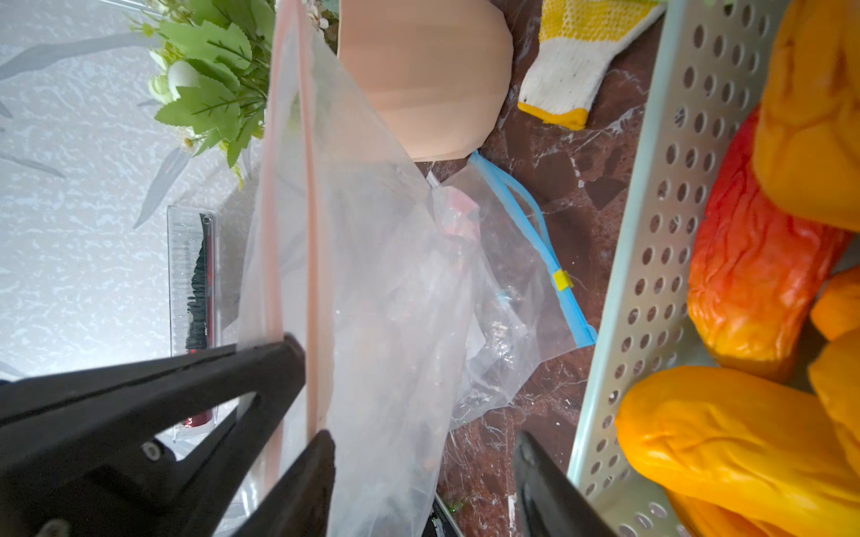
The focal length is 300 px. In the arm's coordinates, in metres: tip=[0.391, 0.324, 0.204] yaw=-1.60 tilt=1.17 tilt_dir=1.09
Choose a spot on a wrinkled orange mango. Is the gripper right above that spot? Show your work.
Wrinkled orange mango: pixel (727, 437)
Going straight down, the gripper lands at: (660, 374)
Offset right in the picture: about 0.027 m
Offset up in the picture: about -0.013 m
Picture right, in the arm's axes = (cos(yaw), sin(yaw)) = (cos(-1.60), sin(-1.60)) = (-0.029, -1.000)
Picture up, in the arm's axes = (-sin(yaw), cos(yaw)) = (1.000, -0.029)
Move = offset right * picture right + offset up * picture up = 0.027 * (-0.029, -1.000) + (-0.013) * (1.000, -0.029) = (-0.014, -0.027) m
New position = tip + move = (0.391, 0.324) + (-0.014, -0.027) = (0.377, 0.297) m
Distance to move = sqrt((-0.014)^2 + (-0.027)^2) = 0.030 m
Lined up (within 0.02 m)? 0.030 >= 0.02, so no
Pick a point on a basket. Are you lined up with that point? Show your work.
Basket: pixel (718, 38)
Going straight down, the gripper lands at: (660, 374)
Offset right in the picture: about 0.014 m
Offset up in the picture: about 0.146 m
Picture right, in the arm's axes = (cos(yaw), sin(yaw)) = (cos(-1.60), sin(-1.60)) = (-0.029, -1.000)
Picture up, in the arm's axes = (-sin(yaw), cos(yaw)) = (1.000, -0.029)
Move = offset right * picture right + offset up * picture up = 0.014 * (-0.029, -1.000) + 0.146 * (1.000, -0.029) = (0.146, -0.018) m
New position = tip + move = (0.391, 0.324) + (0.146, -0.018) = (0.537, 0.306) m
Distance to move = sqrt(0.146^2 + (-0.018)^2) = 0.147 m
Lined up (within 0.02 m)? 0.147 >= 0.02, so no
